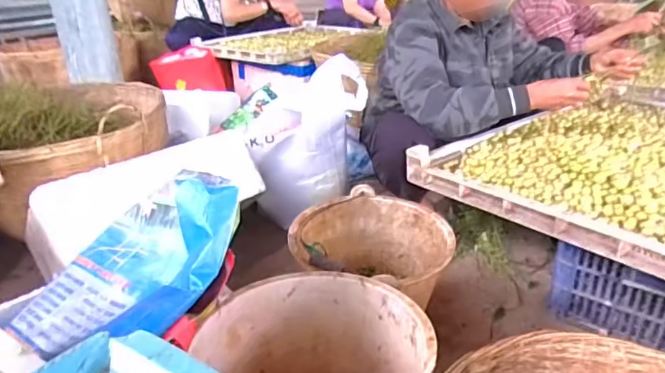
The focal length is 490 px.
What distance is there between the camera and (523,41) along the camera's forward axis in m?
1.25

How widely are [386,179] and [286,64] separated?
3.353 feet

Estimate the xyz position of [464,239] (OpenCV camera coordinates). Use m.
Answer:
(0.336, 0.134, 1.240)

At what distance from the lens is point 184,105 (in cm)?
173.1

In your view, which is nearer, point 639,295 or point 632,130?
point 639,295

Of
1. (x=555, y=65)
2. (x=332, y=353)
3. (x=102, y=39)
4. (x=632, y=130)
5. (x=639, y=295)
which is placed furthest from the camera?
(x=102, y=39)

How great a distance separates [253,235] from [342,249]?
12.79 inches

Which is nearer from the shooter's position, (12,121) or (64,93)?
(12,121)

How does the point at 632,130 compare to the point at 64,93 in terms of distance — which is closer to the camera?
the point at 632,130

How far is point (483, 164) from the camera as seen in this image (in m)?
0.97

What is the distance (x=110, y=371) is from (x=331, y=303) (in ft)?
1.34

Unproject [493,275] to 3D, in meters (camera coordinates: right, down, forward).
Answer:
(0.366, 0.202, 1.110)

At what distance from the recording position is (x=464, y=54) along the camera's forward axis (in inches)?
44.34

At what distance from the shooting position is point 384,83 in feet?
4.05

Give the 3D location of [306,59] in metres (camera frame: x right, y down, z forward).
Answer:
(-0.103, -0.500, 1.923)

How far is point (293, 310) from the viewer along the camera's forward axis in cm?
77.9

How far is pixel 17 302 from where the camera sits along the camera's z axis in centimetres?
75.8

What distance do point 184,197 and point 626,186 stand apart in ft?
2.22

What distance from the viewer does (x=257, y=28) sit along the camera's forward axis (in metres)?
2.52

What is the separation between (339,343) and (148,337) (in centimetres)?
41.7

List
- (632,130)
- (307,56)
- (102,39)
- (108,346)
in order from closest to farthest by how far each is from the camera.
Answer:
(108,346) < (632,130) < (102,39) < (307,56)

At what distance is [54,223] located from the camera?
89.5cm

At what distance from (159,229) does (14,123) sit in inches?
25.88
